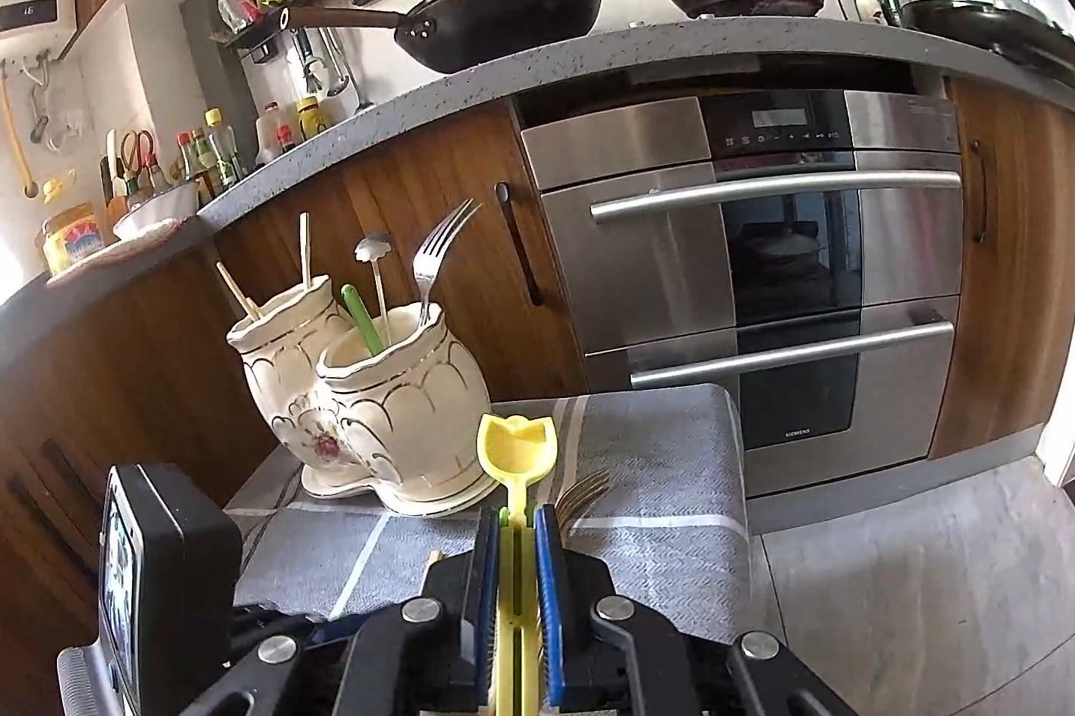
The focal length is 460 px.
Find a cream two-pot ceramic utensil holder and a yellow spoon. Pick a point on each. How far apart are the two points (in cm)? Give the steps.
Cream two-pot ceramic utensil holder: at (407, 407), depth ≈ 23.6 cm
Yellow spoon: at (516, 450), depth ≈ 14.6 cm
Gap across the image ≈ 5.7 cm
Depth gap = 23.6 - 14.6 = 9.0 cm
Distance = √(gap across the image² + depth gap²) = √(5.7² + 9.0²) = 10.7 cm
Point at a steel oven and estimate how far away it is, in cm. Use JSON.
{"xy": [770, 244], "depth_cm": 46.1}
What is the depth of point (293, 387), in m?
0.266
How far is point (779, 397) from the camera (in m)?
0.572
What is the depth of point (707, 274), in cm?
49.8
